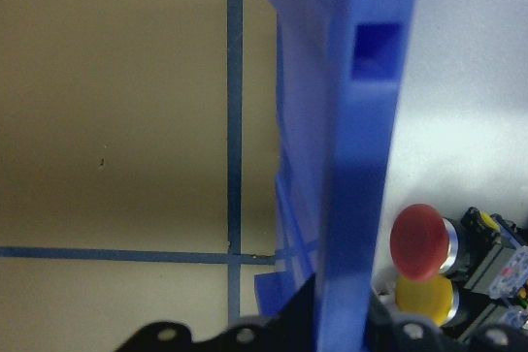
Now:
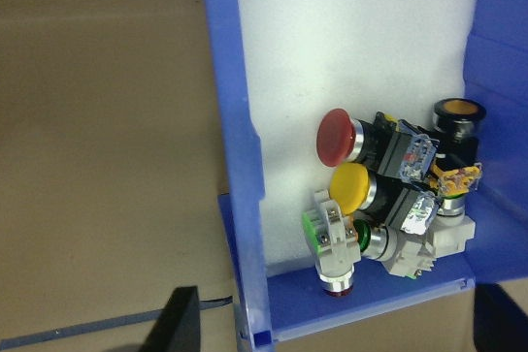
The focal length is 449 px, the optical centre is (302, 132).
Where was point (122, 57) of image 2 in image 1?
out of view
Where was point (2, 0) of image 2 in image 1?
out of view
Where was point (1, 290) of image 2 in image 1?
out of view
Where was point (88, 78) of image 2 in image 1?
out of view
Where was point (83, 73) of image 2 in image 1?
out of view
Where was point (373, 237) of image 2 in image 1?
out of view
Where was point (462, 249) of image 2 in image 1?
out of view
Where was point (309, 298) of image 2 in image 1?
out of view
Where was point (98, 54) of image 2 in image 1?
out of view
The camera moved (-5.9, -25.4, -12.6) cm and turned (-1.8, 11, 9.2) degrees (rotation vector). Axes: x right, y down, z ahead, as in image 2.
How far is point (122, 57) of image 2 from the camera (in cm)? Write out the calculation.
In image 1: out of view, so can't triangulate
Depth ≈ 28.3 cm
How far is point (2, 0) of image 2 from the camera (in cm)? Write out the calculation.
In image 1: out of view, so can't triangulate
Depth ≈ 25.4 cm
